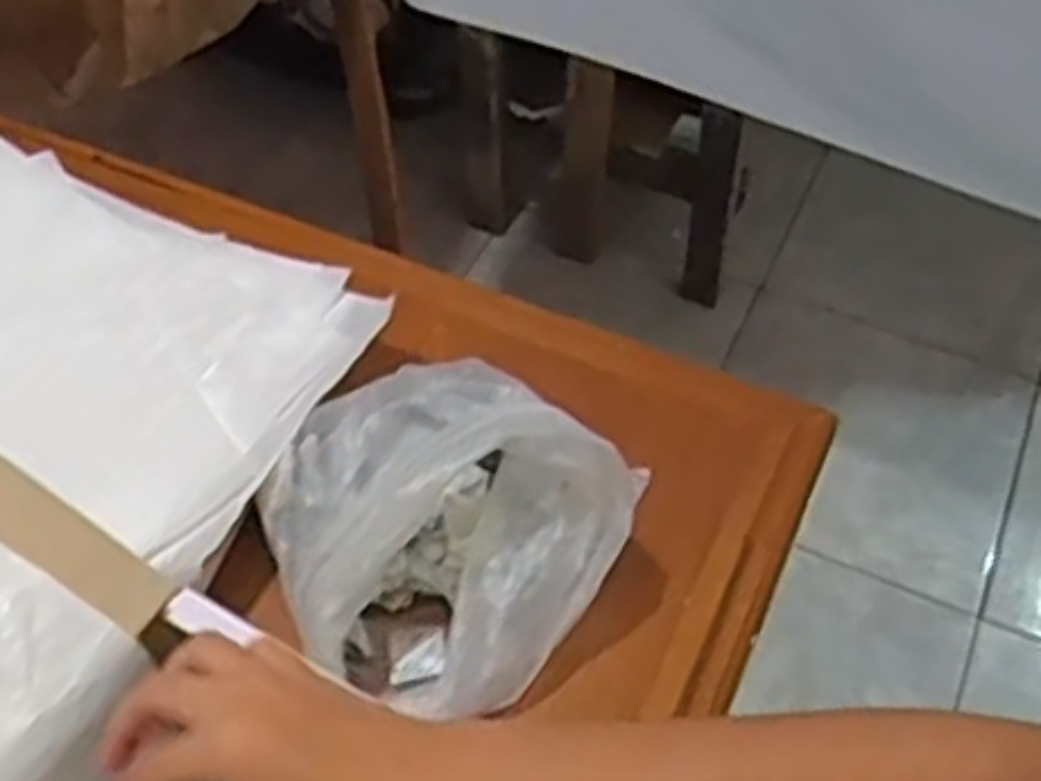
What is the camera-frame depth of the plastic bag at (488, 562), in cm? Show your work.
Opposite edges: (528, 386), (337, 674)
True size across the view ≈ 17.6 cm
Size in the image = √((528 - 337)² + (674 - 386)²) = 346 px
Focal length ≈ 1280 px
Depth = focal length × true size / size in the image = 1280 × 17.6 / 346 = 65.1 cm
